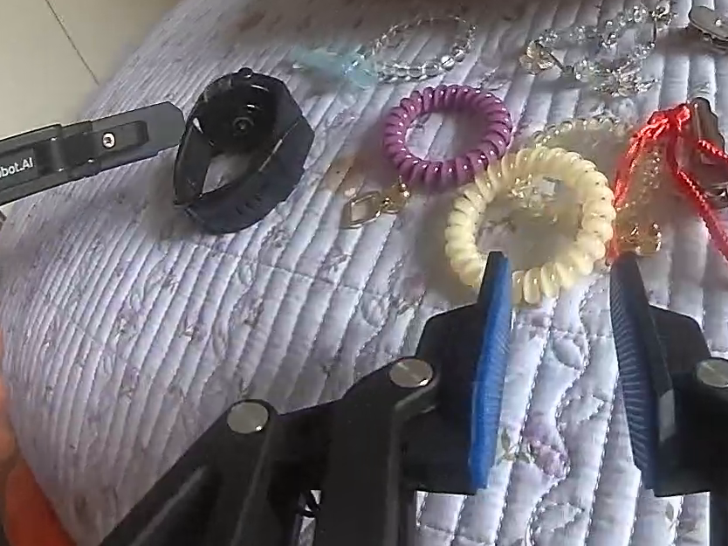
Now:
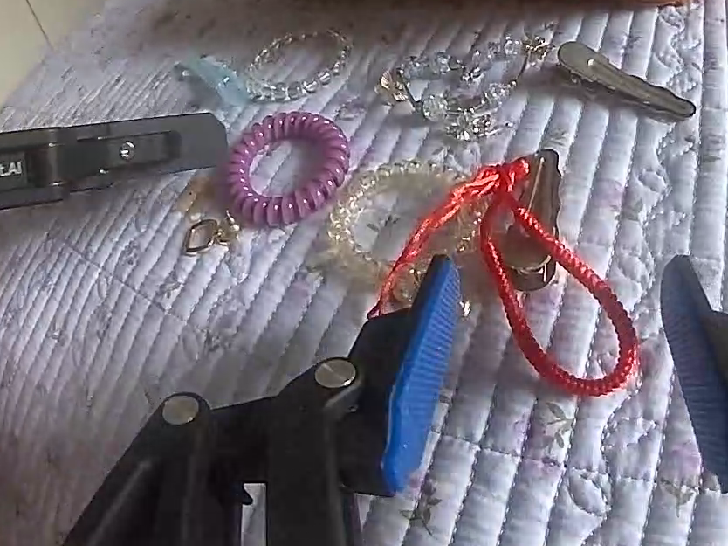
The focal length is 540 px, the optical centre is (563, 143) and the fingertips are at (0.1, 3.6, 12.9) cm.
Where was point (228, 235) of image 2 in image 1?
[396, 203]
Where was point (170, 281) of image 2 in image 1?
[334, 256]
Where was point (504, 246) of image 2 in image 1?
[693, 175]
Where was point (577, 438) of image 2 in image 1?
out of view
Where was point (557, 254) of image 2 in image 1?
out of view
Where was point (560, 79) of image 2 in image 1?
[691, 40]
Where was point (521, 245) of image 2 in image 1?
[708, 170]
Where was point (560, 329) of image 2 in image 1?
out of view
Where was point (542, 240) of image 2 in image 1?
out of view
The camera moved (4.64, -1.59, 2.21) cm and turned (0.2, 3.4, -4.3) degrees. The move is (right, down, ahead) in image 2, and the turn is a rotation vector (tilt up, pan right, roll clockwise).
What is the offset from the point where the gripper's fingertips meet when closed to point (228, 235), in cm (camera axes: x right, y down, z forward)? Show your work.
Same point in image 1: (396, 203)
Lens distortion: too large to triangulate
Depth by eye: about 16.8 cm
Right of the camera: about -12.3 cm
Down from the camera: about 3.4 cm
From the fingertips = (right, down, depth) - fingertips = (-12.3, 3.4, 16.8) - (0.1, 3.6, 12.9) = (-12.4, -0.2, 3.9) cm
Between the fingers? no
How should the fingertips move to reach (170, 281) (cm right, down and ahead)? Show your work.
Same point in image 1: (334, 256)
Lens distortion: too large to triangulate
Depth by eye: about 15.3 cm
Right of the camera: about -14.3 cm
Down from the camera: about 5.0 cm
From the fingertips = (right, down, depth) - fingertips = (-14.3, 5.0, 15.3) - (0.1, 3.6, 12.9) = (-14.4, 1.4, 2.4) cm
Between the fingers? no
